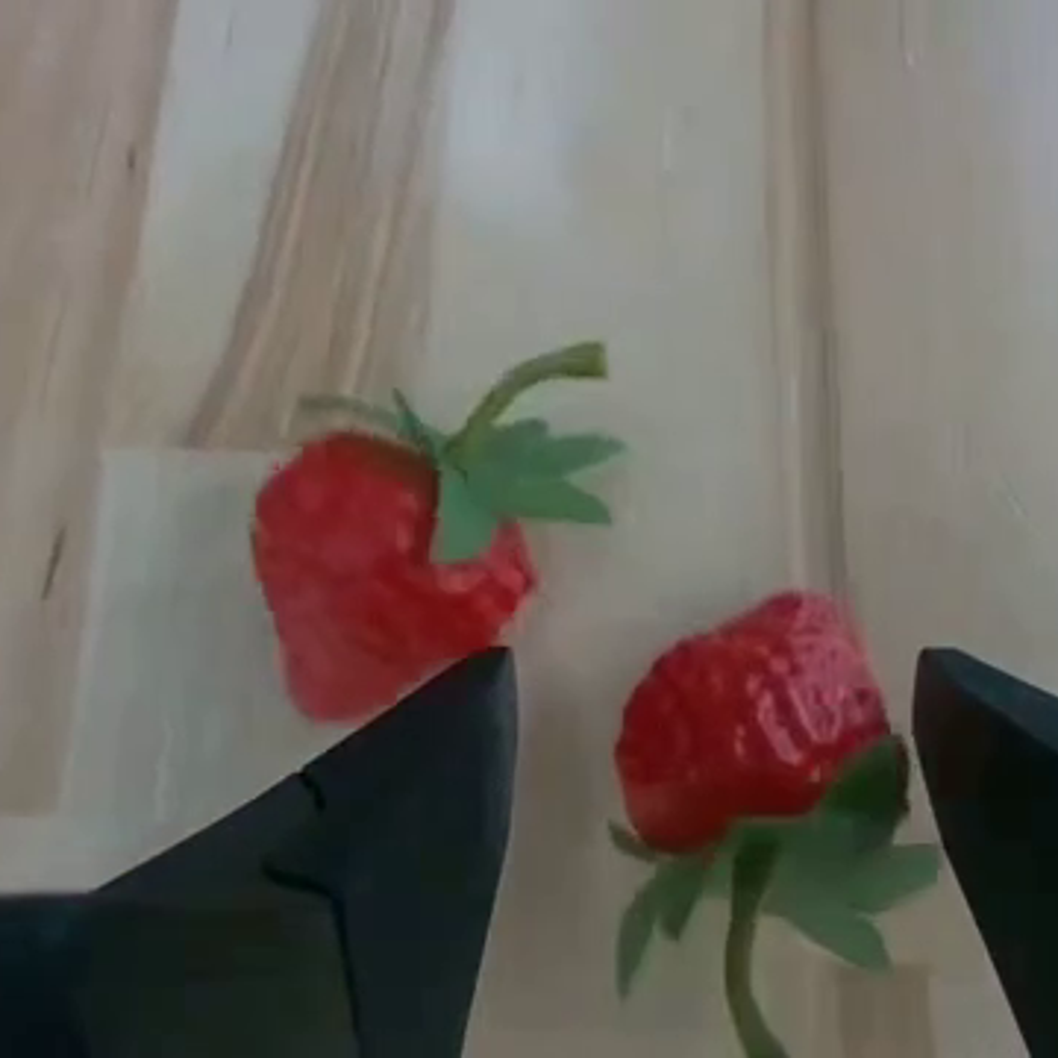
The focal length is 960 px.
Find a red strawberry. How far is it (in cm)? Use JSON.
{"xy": [756, 703], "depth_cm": 10.6}
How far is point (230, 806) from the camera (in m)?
0.123
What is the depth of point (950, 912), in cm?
11.9
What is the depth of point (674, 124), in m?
0.146
